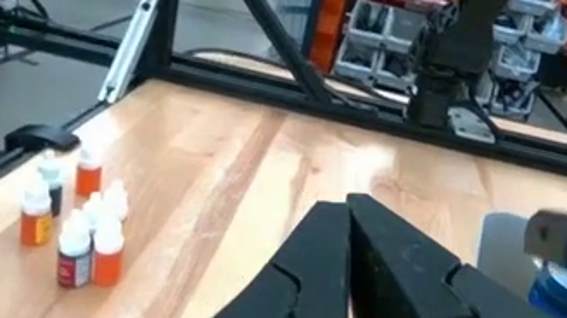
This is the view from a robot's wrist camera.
Q: Checking: how far is point x=118, y=187 from my camera right now? (in inches) A rough figure will do.
A: About 15 inches from the camera.
Q: camera distance: point x=540, y=71 less than point x=434, y=303?
A: No
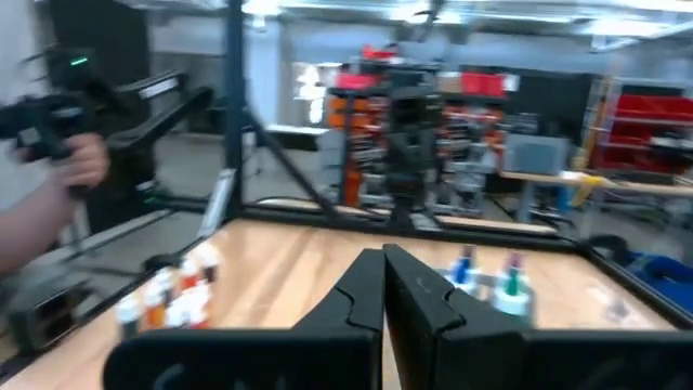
Q: Checking: how far is point x=338, y=143 from my camera right now? (in inches) A rough figure will do.
A: About 102 inches from the camera.
Q: camera distance: point x=443, y=197 less than point x=376, y=27?
A: Yes
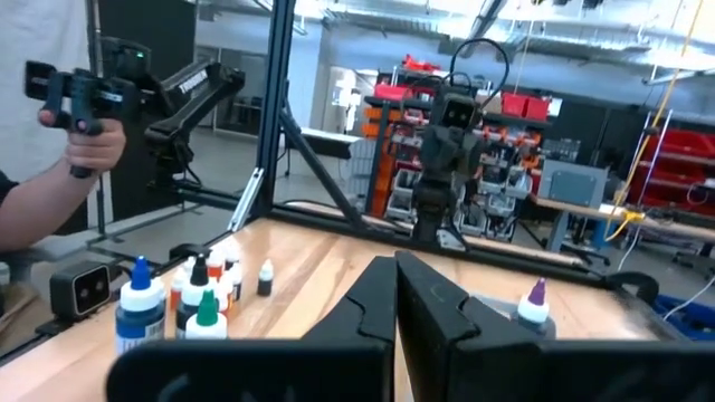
Q: Checking: how far is point x=21, y=355 from my camera right now? (in inches) A rough figure will do.
A: About 13 inches from the camera.
Q: camera distance: point x=263, y=19 less than point x=502, y=135?
A: No
